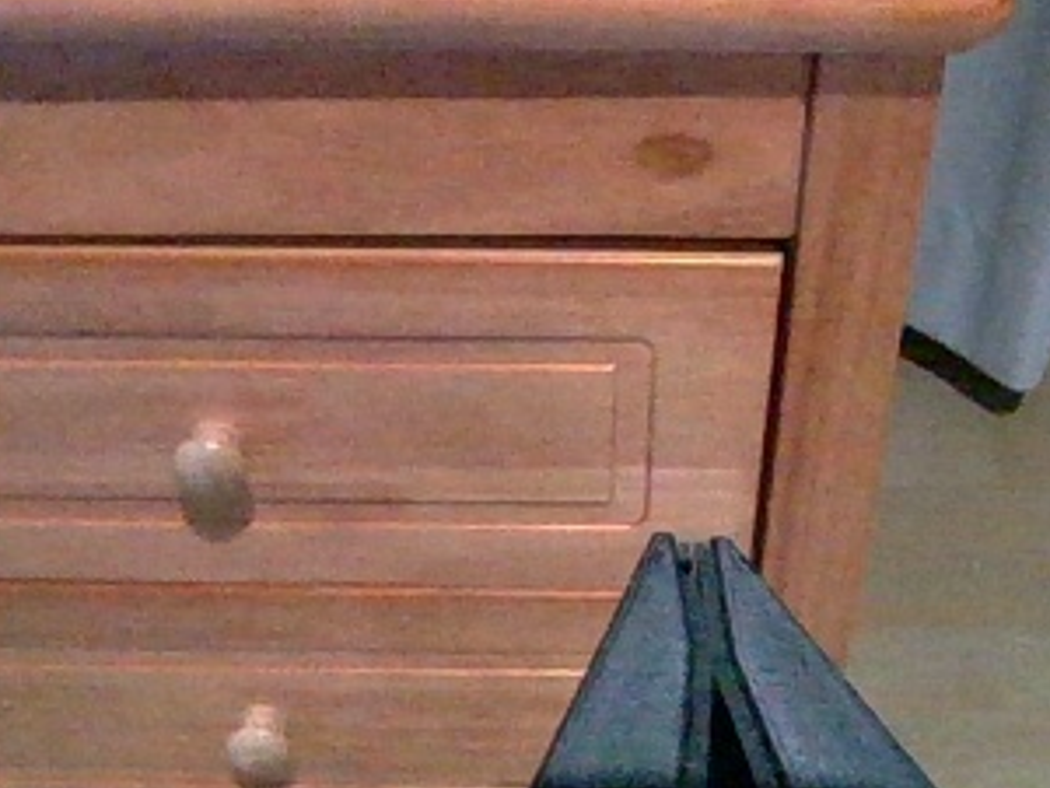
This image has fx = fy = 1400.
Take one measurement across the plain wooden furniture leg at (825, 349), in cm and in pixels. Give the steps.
Real span ~ 3.8 cm
Edges: (784, 344), (895, 358)
Span in pixels = sqrt((895 - 784)**2 + (358 - 344)**2) = 112 px
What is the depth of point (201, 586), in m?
0.528
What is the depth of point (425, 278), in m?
0.450
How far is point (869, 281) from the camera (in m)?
0.448
